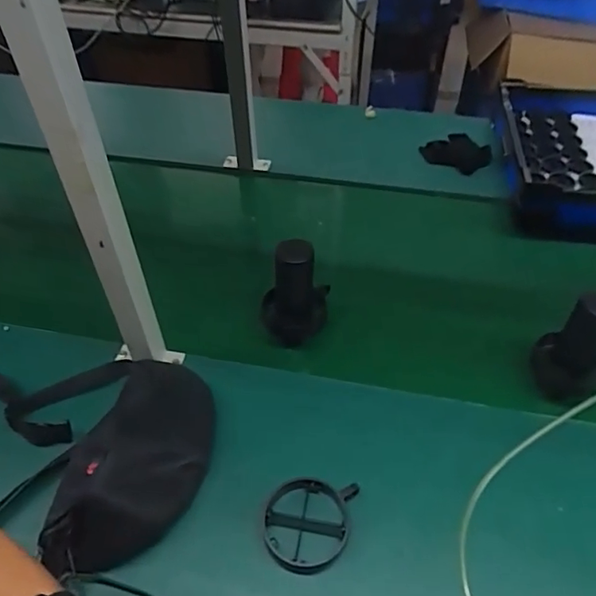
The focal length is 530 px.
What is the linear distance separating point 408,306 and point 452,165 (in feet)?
1.576

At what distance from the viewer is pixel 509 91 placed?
126.9cm

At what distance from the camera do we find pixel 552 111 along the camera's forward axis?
128.1 centimetres

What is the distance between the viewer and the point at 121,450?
0.606 metres

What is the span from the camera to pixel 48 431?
0.693 metres

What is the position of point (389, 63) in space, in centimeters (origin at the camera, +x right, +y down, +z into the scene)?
(44.8, -115.1, 257.3)

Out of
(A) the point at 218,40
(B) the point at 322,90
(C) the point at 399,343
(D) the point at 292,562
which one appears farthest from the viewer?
(B) the point at 322,90

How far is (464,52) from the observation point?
102.14 inches

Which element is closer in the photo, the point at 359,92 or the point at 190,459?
the point at 190,459

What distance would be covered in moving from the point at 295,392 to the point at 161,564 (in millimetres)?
272

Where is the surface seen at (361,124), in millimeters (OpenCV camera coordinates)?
(162, -442, 1338)

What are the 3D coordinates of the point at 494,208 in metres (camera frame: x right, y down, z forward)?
(0.389, -0.177, 1.042)

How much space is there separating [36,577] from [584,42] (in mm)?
2760

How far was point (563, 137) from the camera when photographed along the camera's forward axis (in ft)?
4.029

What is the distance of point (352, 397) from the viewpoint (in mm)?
740

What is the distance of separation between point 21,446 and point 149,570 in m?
0.274

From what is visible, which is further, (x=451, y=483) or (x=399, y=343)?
(x=399, y=343)

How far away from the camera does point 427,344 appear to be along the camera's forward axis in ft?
2.728

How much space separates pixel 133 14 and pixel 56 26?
5.371ft

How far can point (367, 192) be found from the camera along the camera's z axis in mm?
1115

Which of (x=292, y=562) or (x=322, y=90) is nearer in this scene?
(x=292, y=562)

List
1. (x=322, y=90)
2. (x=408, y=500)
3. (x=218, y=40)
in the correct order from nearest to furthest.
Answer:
(x=408, y=500) < (x=218, y=40) < (x=322, y=90)

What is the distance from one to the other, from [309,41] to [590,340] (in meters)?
1.445
